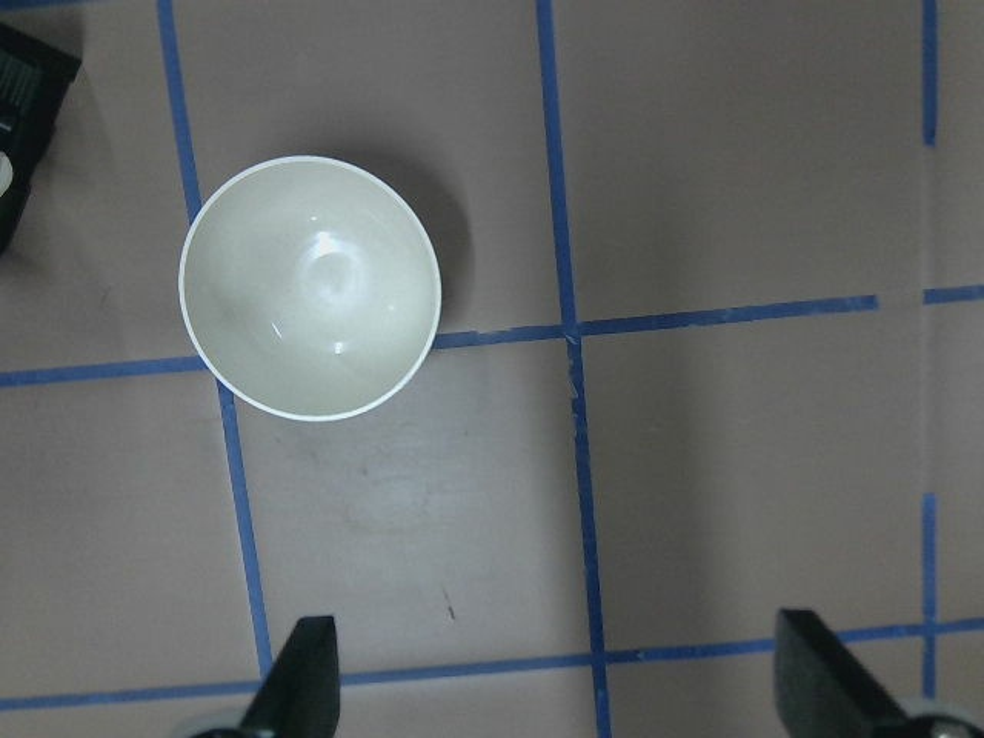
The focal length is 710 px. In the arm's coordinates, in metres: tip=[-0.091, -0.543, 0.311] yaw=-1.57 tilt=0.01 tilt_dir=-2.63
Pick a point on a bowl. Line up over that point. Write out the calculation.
Bowl: at (309, 277)
Where the gripper would land: (514, 395)
Offset right in the image: about -0.136 m
Offset up in the image: about 0.082 m
Image right, in the arm's axes = (cos(yaw), sin(yaw)) = (cos(-1.57), sin(-1.57)) = (0.001, -1.000)
Image up, in the arm's axes = (-sin(yaw), cos(yaw)) = (1.000, 0.001)
Move = offset right * image right + offset up * image up = -0.136 * (0.001, -1.000) + 0.082 * (1.000, 0.001) = (0.082, 0.136) m
Goal = tip + move = (-0.091, -0.543) + (0.082, 0.136) = (-0.009, -0.407) m
Length of the move = sqrt(0.082^2 + 0.136^2) = 0.159 m
Lined up to begin with (within 0.02 m)? 0.159 >= 0.02, so no
